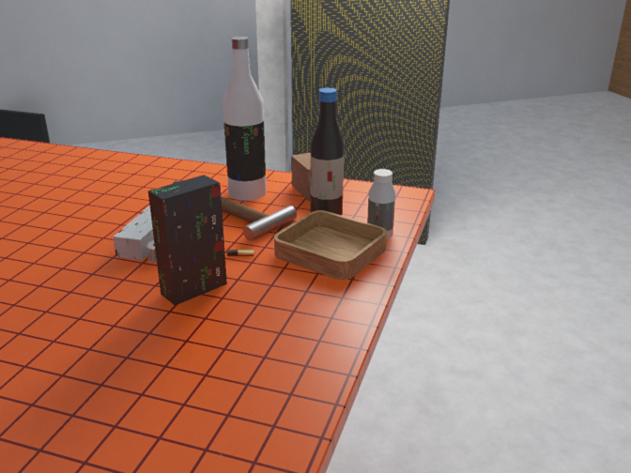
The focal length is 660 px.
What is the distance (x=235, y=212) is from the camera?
1191 mm

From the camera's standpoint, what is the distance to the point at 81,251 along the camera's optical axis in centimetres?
108.6

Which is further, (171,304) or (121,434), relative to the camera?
(171,304)

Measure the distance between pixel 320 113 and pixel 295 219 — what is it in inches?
7.86

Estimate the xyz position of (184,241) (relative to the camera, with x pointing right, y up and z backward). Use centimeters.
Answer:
(-18.3, -0.7, -91.3)

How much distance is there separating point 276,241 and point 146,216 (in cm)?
24.0

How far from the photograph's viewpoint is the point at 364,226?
1111 millimetres

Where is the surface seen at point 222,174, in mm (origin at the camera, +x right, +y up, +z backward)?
(-200, 134, -1399)

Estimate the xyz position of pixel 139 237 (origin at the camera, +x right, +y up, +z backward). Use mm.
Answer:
(-283, -2, -1049)

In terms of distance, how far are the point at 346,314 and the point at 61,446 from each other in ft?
1.327

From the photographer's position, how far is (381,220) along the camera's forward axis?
1112 millimetres

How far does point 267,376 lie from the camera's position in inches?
31.57

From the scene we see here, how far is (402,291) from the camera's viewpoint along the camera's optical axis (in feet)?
7.517

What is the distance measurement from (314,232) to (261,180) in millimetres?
192

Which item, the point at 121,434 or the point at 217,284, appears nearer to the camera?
the point at 121,434

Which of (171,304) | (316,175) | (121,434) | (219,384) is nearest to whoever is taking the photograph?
(121,434)

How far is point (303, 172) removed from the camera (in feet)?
4.148

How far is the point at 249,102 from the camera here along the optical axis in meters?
1.193

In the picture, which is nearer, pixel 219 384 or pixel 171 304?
pixel 219 384

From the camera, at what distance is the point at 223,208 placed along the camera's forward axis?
3.974ft

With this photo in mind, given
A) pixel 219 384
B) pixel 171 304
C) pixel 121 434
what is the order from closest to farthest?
1. pixel 121 434
2. pixel 219 384
3. pixel 171 304

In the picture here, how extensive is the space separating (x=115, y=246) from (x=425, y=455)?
96.6cm

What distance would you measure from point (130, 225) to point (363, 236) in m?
0.392
